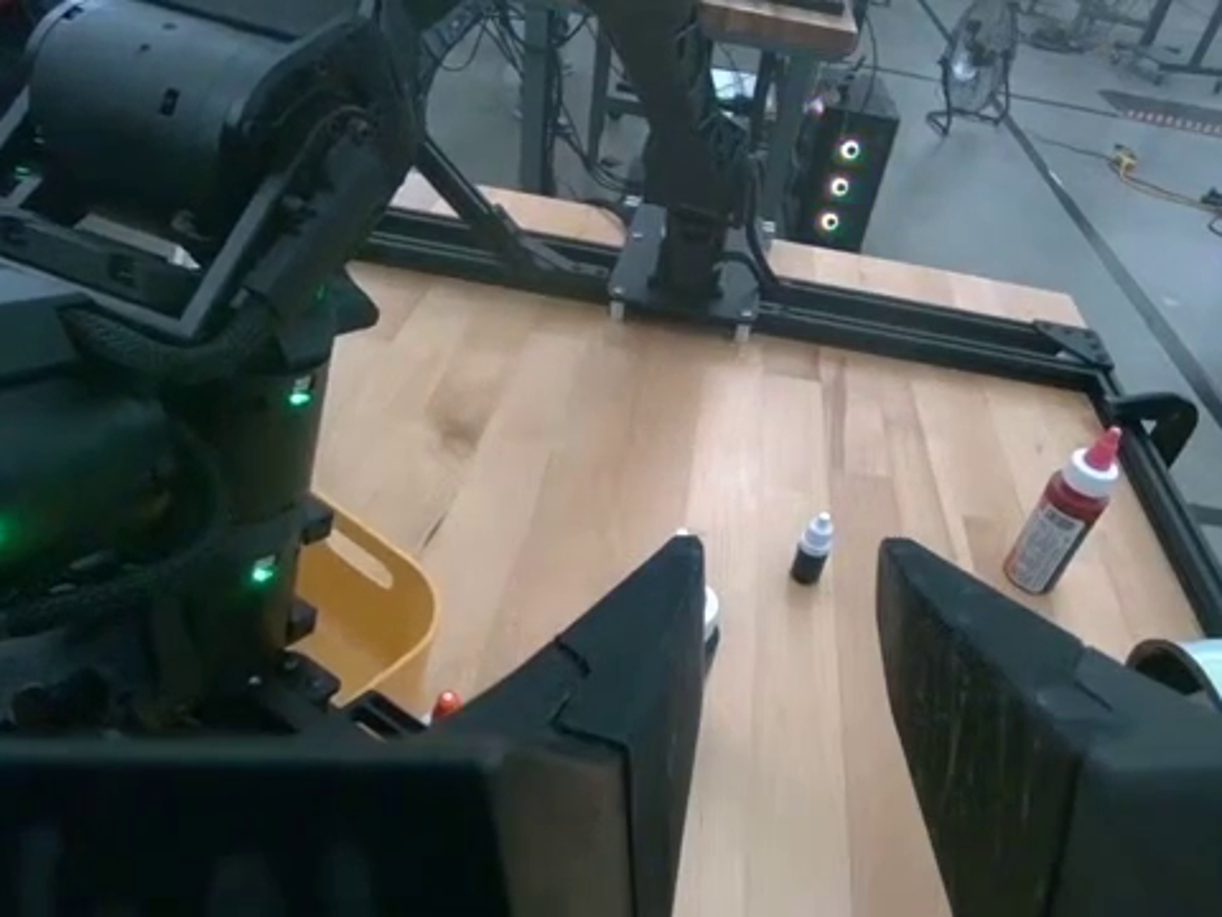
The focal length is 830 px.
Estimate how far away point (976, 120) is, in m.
4.287
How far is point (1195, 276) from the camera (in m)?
3.285
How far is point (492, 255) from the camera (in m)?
0.703
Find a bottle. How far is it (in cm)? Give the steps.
Pixel: (1078, 492)
Endpoints: (1018, 584), (1119, 430)
Apparent size = √((1119 − 1018)² + (584 − 430)²) = 184 px
Physical size ≈ 11.5 cm
Distance from the camera = focal length × physical size ÷ apparent size = 830 × 11.5 ÷ 184 = 51.9 cm
